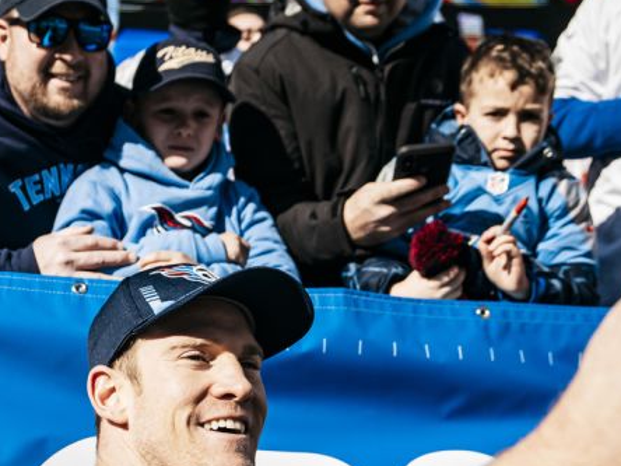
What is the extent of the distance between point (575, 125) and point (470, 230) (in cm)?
54

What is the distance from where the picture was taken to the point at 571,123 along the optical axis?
4.04m

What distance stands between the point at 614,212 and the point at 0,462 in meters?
2.39

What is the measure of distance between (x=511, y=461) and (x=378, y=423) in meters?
2.11

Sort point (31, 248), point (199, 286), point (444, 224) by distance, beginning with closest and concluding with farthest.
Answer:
point (199, 286) < point (31, 248) < point (444, 224)

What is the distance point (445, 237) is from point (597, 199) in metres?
0.98

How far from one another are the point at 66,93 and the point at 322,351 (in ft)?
3.82

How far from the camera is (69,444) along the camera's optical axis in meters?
2.73

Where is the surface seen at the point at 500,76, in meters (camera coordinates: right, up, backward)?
(0.63, 0.53, -4.04)

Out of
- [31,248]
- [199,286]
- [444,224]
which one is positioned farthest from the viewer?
[444,224]

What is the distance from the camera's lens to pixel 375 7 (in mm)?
4113

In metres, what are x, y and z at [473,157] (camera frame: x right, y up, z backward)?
(0.54, 0.25, -3.95)

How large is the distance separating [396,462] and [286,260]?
749mm

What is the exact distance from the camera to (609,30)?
434cm

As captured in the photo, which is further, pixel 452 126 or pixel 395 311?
pixel 452 126

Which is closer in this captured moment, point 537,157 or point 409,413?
point 409,413

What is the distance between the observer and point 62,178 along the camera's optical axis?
350 centimetres

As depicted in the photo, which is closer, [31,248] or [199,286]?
[199,286]

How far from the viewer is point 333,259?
3608 millimetres

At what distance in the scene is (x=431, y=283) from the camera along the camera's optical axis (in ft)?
11.1

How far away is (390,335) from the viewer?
3.18 m

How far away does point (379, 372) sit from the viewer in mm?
3115

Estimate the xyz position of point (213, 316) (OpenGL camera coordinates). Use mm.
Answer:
(-202, -173, -2306)
